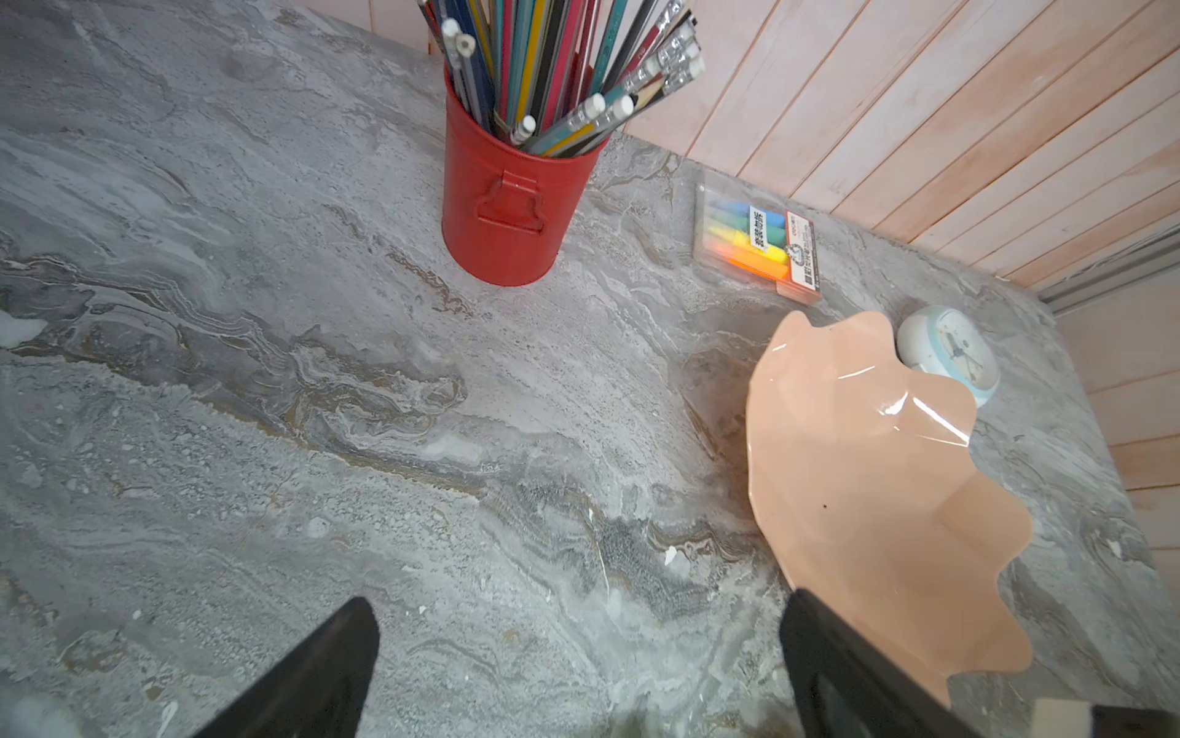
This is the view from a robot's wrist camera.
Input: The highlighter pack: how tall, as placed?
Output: 2.1 cm
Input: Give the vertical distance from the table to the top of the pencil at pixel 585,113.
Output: 16.1 cm
